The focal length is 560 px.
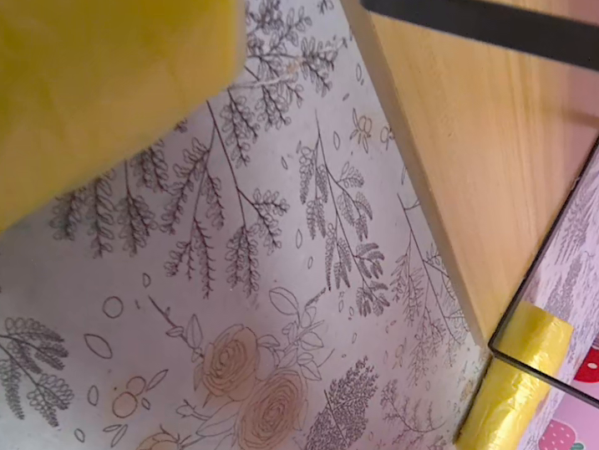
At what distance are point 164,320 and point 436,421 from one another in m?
0.26

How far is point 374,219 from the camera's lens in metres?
0.25

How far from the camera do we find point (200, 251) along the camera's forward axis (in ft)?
0.60

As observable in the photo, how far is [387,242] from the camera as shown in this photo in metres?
0.26

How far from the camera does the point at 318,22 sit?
7.66 inches

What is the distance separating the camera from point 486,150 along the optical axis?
0.29 meters

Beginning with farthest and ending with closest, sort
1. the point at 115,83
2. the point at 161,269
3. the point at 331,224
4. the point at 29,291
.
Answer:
1. the point at 331,224
2. the point at 161,269
3. the point at 29,291
4. the point at 115,83

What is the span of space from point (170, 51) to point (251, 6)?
70 mm

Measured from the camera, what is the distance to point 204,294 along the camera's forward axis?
0.19 m

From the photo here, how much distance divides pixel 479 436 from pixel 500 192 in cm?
19.6

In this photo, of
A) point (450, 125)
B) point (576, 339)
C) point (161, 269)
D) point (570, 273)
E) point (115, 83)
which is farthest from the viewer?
point (576, 339)

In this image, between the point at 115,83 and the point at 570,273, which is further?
the point at 570,273

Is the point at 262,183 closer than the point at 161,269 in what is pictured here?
No

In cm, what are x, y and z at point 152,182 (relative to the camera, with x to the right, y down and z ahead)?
(-3.7, -0.9, 16.5)

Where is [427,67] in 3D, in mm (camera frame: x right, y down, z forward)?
(52, -56, 229)

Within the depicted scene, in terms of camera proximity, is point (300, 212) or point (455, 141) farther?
point (455, 141)

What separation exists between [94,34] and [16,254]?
0.210 ft

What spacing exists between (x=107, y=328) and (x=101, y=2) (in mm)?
90

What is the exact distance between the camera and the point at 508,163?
1.036 feet

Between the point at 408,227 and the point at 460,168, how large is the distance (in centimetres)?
3.8

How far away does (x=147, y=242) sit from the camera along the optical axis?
0.17 metres

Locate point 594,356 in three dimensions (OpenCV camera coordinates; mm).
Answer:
(482, 197, 829)

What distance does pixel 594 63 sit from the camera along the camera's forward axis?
13.6 centimetres
